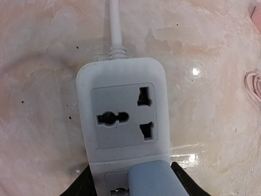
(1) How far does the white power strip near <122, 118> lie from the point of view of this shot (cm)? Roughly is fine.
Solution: 7 cm
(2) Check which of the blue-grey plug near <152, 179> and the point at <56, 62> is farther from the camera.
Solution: the point at <56, 62>
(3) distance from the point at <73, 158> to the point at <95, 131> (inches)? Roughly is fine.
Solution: 2 in
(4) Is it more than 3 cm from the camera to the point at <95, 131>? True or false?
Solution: true
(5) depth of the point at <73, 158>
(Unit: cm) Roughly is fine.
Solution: 10 cm
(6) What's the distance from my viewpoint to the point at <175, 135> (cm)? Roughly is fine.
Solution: 11 cm
